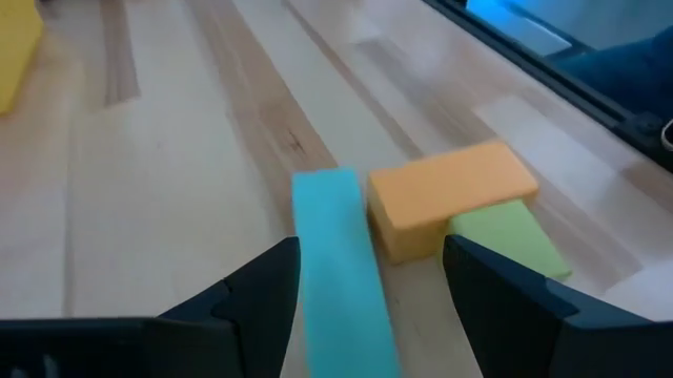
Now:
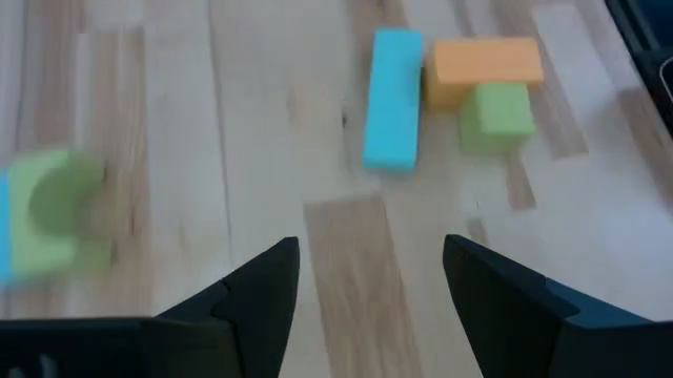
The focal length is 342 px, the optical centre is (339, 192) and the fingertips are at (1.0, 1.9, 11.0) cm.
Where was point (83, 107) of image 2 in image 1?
out of view
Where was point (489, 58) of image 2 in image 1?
[454, 176]
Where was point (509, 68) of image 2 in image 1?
[487, 183]
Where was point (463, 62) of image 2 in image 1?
[420, 191]
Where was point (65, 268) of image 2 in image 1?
out of view
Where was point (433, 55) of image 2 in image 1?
[374, 190]
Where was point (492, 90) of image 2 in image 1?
[479, 220]
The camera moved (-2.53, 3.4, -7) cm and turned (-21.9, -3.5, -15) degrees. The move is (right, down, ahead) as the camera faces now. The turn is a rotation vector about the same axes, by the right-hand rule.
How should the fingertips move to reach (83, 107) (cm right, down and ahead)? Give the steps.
Same point in image 1: out of view, so can't triangulate
Depth ≈ 21.1 cm
Right of the camera ≈ -16.0 cm
Down from the camera ≈ -5.3 cm
From the fingertips = (right, down, depth) − fingertips = (-16.0, -5.3, 21.1) − (1.0, 1.9, 11.0) = (-17.0, -7.2, 10.1) cm
Would closing now pinch that exact spot? no
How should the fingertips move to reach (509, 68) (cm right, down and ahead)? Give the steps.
Same point in image 1: (487, 183)
Lens distortion: small
Without the rotation = (487, 183) rotated by (21.9, 3.5, 15) degrees = (538, 91)
Shift in x = 538 − 509 = 29 px
Pixels from centre = 538 − 339 = 199 px
Depth = (focal length × move right − pixels from centre × move ahead) / shift = (342 × (-2.53) − 199 × (-7)) / 29 = (-865.26 − (-1393)) / 29 = 527.74 / 29 = 18.2 cm
Right of the camera ≈ 9.2 cm
Down from the camera ≈ -6.7 cm
From the fingertips = (right, down, depth) − fingertips = (9.2, -6.7, 18.2) − (1.0, 1.9, 11.0) = (8.2, -8.6, 7.2) cm
Would closing now pinch that exact spot? no
